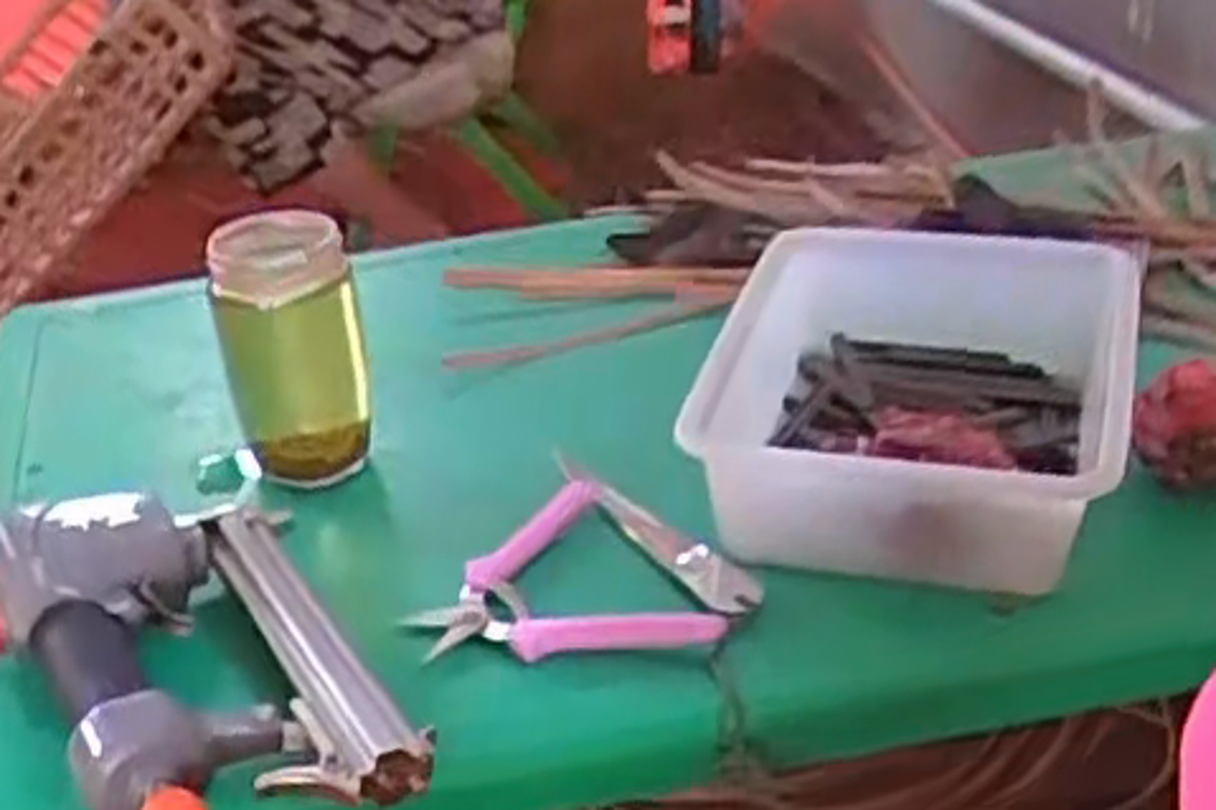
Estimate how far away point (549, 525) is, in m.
0.791
